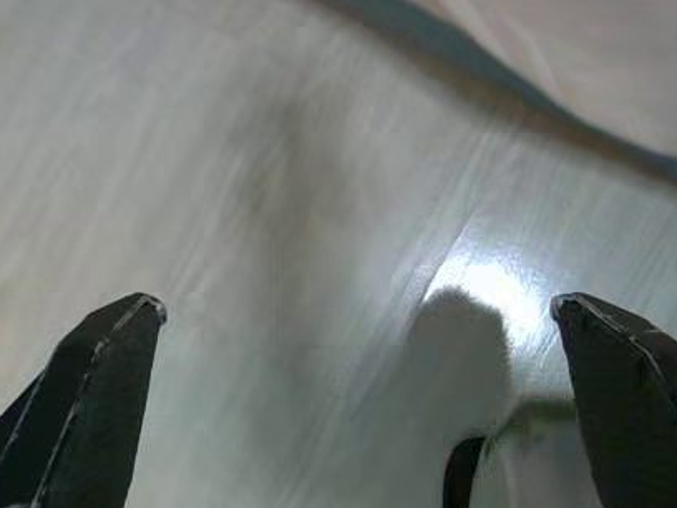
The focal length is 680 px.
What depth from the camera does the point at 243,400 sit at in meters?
0.613

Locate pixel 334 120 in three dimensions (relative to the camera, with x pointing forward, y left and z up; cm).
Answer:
(60.2, 0.4, 12.1)

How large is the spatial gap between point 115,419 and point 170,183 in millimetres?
553

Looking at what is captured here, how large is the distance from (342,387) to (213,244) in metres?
0.173

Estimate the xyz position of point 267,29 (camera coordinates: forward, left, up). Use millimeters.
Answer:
(608, 65, 207)

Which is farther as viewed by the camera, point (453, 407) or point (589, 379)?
point (453, 407)

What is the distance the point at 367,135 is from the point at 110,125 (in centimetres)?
24.4

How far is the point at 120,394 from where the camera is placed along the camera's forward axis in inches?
3.63

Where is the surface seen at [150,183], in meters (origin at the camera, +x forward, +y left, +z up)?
(0.623, 0.176, 0.066)

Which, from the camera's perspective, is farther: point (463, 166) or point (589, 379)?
point (463, 166)

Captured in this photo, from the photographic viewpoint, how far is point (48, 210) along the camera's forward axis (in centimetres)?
63.6

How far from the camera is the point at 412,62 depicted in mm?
594

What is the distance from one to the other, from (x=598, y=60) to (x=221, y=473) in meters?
0.476

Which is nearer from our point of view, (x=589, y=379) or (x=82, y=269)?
(x=589, y=379)

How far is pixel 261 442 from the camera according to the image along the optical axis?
61.4 cm

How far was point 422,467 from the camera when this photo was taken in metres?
0.601

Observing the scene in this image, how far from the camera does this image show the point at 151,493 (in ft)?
2.066

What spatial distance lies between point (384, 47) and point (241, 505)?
0.431 meters

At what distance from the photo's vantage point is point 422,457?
0.601 m

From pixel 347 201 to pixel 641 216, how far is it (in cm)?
24.9

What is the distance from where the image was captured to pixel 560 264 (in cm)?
58.4
